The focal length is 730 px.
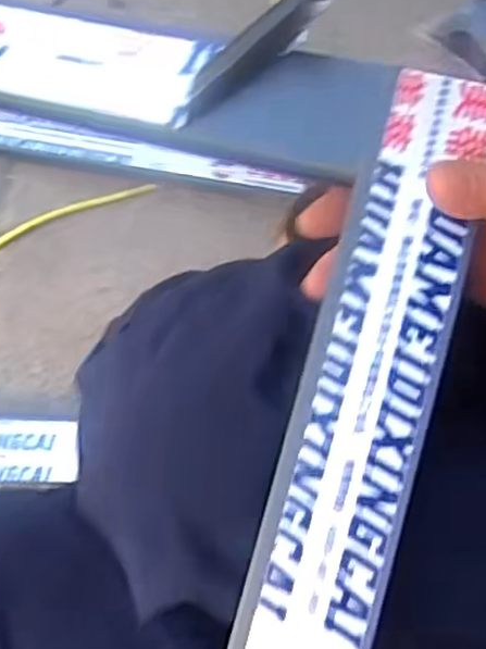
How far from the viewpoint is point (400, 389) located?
28.2 centimetres

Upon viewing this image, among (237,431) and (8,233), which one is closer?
(237,431)

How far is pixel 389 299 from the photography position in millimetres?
285

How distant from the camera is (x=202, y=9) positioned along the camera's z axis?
0.907 metres

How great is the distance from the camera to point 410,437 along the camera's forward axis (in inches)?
11.07

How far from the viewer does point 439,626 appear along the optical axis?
34.7 cm

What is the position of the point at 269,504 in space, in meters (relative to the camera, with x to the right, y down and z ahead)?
(0.010, 0.067, 0.289)

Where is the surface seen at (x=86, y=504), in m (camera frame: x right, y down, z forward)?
(-0.070, 0.080, 0.343)

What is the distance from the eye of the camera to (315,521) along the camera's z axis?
0.286 meters

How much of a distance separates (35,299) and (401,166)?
569mm

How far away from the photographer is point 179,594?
1.049 feet

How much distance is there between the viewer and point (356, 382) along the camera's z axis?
0.936 feet

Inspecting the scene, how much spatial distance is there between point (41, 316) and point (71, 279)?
49 millimetres

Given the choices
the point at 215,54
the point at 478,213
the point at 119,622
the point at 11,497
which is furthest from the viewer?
the point at 11,497

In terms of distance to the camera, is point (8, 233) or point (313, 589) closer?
point (313, 589)

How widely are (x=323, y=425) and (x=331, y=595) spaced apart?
0.060 meters

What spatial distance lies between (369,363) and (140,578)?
0.450 feet

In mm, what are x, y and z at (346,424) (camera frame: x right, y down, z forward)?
(39, 37, 285)

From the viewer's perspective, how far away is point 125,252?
0.784 metres

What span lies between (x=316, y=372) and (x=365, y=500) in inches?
1.96

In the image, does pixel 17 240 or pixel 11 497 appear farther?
pixel 17 240

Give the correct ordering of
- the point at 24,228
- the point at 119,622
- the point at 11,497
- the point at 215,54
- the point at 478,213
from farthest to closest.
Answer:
the point at 24,228
the point at 11,497
the point at 119,622
the point at 215,54
the point at 478,213

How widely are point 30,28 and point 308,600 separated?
0.270 meters
